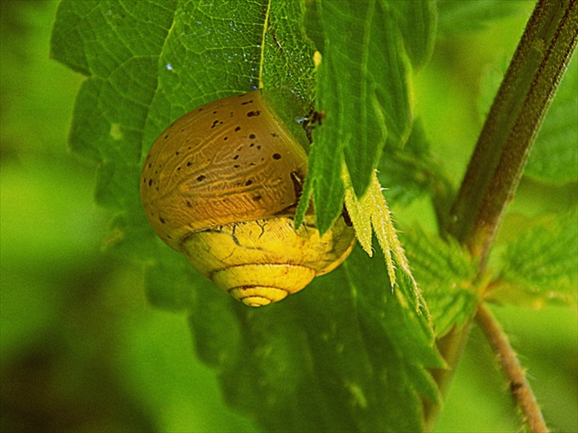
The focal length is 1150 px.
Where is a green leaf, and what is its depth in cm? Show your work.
Pixel: (442, 278)
Endpoints: (420, 229), (461, 323)
Apparent span = √((461 − 420)² + (323 − 229)²) = 103 px
True span ≈ 1.0 cm
Depth = focal length × true span ÷ apparent span = 1150 × 1.0 ÷ 103 = 11.2 cm
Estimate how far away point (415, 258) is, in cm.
11.9
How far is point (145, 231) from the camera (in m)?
0.128
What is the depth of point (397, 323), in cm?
11.6
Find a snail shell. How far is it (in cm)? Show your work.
Pixel: (238, 201)
Endpoints: (179, 118), (302, 287)
Apparent span = √((302 − 179)² + (287 − 118)²) = 209 px
True span ≈ 1.9 cm
Depth = focal length × true span ÷ apparent span = 1150 × 1.9 ÷ 209 = 10.5 cm
